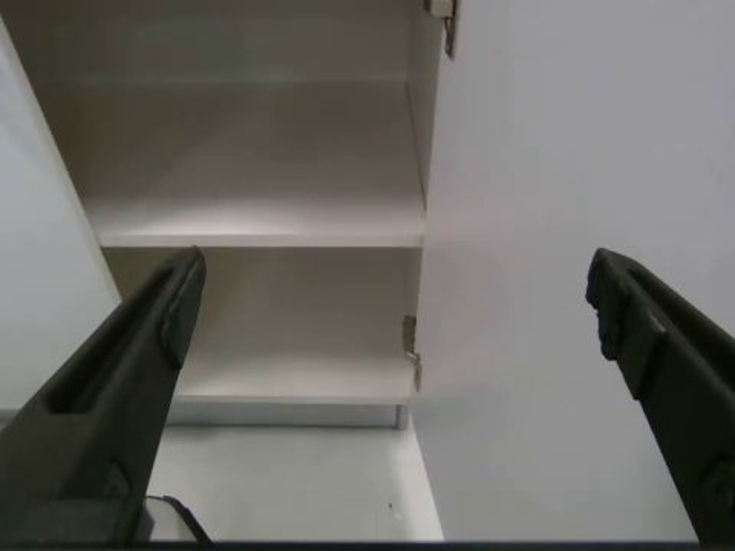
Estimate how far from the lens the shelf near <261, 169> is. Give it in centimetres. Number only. 65.4
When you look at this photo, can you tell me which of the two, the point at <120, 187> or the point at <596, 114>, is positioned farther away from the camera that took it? point at <120, 187>
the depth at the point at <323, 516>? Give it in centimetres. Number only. 70.5
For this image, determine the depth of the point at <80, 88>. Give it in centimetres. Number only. 83.2
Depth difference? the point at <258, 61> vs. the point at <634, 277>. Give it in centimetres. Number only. 72.8
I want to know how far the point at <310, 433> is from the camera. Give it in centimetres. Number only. 80.6
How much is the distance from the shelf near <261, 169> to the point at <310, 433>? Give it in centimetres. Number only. 42.7
